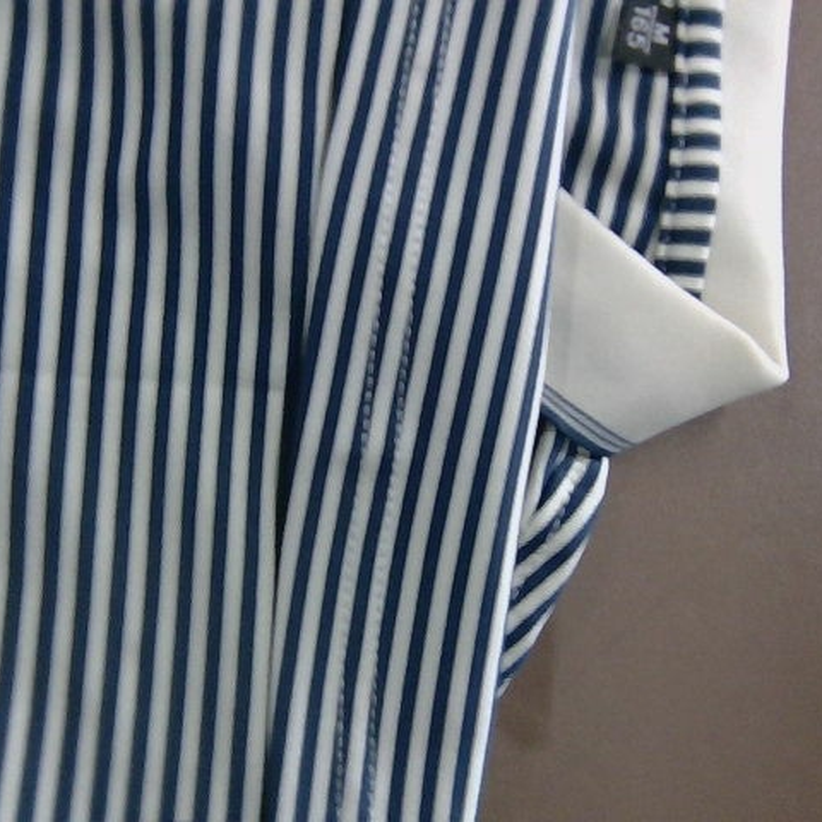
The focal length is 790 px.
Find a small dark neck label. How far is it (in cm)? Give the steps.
Location: (644, 33)
Edge pixels: (617, 33), (674, 36)
Span in pixels = sqrt((674 - 617)^2 + (36 - 33)^2) = 57 px
Actual span ≈ 1.3 cm
Depth = focal length * actual span / span in pixels = 790 * 1.3 / 57 = 18.0 cm
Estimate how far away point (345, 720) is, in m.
0.154
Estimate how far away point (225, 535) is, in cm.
15.4
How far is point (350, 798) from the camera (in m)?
0.153
